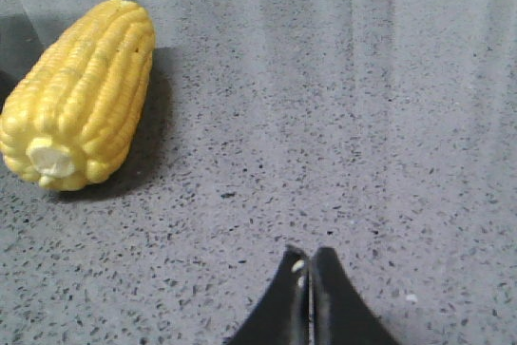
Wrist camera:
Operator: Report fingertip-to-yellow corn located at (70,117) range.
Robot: 4.9 inches
